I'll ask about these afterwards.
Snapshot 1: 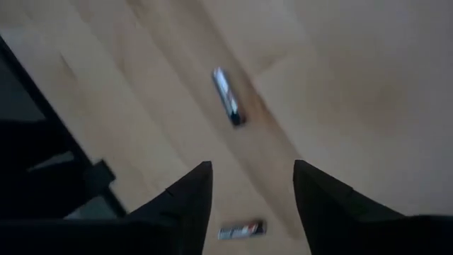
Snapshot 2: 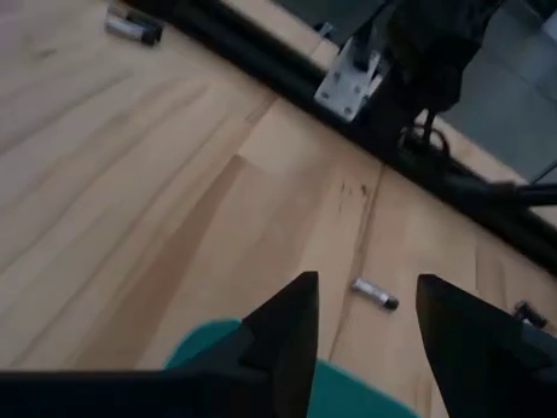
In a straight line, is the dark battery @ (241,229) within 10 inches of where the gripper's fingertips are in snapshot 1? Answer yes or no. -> yes
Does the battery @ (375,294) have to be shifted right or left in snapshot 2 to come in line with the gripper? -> left
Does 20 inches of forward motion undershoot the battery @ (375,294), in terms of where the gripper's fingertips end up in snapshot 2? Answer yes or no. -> no
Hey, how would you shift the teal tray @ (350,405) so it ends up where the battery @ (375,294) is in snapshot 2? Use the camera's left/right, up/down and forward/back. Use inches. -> right 1.0 inches, up 1.9 inches and forward 3.8 inches
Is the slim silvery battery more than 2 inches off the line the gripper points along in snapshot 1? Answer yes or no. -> no
